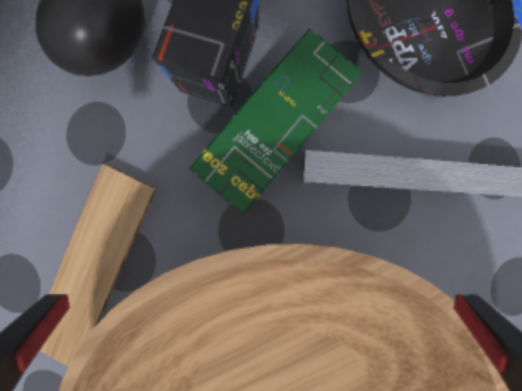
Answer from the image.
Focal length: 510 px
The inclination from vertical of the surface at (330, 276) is 28°.
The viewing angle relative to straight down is 1°.
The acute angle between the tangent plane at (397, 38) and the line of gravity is 90°.
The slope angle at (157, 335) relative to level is 56°.
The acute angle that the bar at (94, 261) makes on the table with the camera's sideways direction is 65°.
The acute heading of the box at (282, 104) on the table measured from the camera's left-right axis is 50°.
